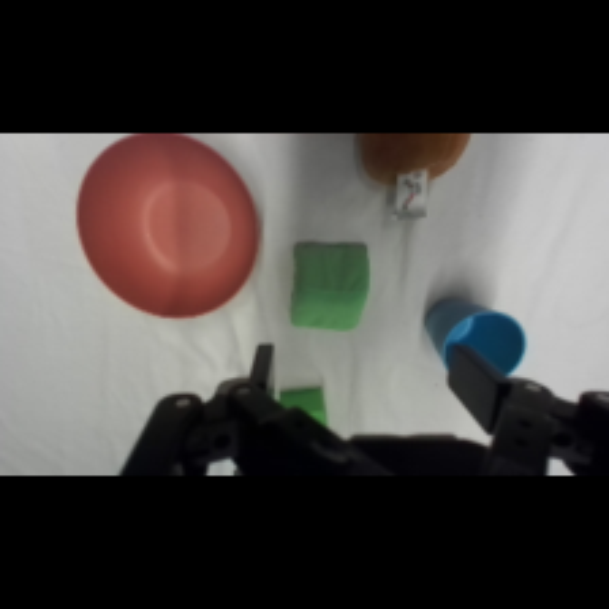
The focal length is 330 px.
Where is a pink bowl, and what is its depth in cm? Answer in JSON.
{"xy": [167, 224], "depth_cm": 37.1}
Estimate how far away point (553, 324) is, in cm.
40.1
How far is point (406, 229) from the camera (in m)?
0.371
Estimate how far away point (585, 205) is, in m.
0.362
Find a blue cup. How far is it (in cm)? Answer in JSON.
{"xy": [498, 338], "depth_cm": 35.2}
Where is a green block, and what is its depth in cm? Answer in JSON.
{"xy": [333, 281], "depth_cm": 35.0}
